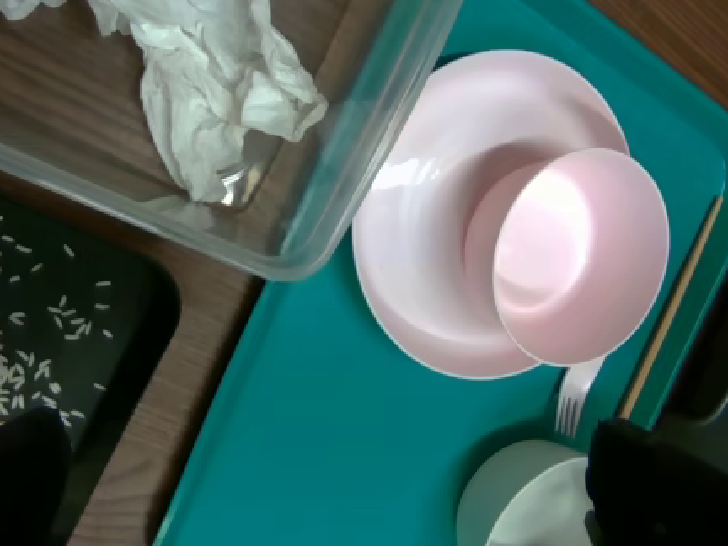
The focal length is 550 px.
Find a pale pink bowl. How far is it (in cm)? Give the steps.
Pixel: (570, 223)
Edges: (502, 321), (647, 176)
Size in the image = sqrt((647 - 502)^2 + (321 - 176)^2) = 205 px
Real size ≈ 11.6 cm
Distance = focal length * real size / size in the image = 550 * 11.6 / 205 = 31.1 cm
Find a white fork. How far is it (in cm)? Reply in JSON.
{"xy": [573, 412], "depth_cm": 36.7}
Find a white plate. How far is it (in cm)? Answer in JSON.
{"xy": [509, 110], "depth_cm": 31.7}
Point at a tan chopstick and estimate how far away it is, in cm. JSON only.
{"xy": [717, 206], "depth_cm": 38.7}
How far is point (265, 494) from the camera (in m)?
0.313
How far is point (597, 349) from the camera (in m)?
0.310
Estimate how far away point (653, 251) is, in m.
0.317
